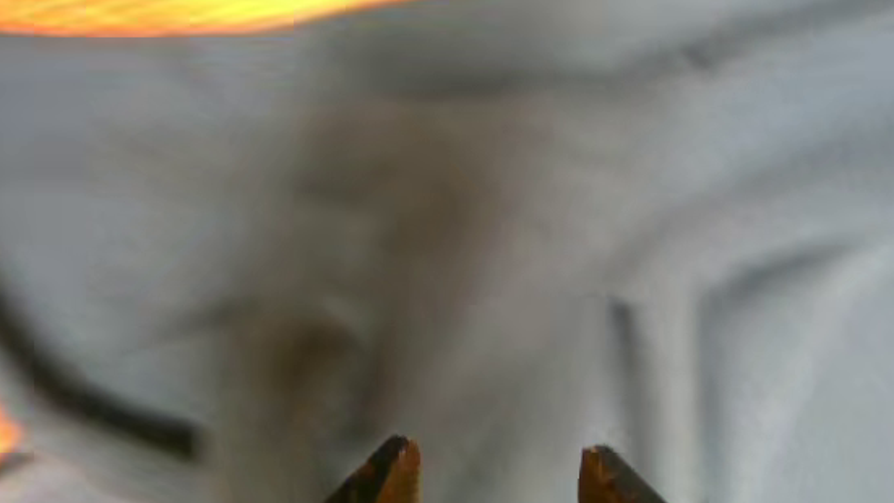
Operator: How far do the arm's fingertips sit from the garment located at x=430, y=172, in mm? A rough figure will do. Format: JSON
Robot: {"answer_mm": 110}
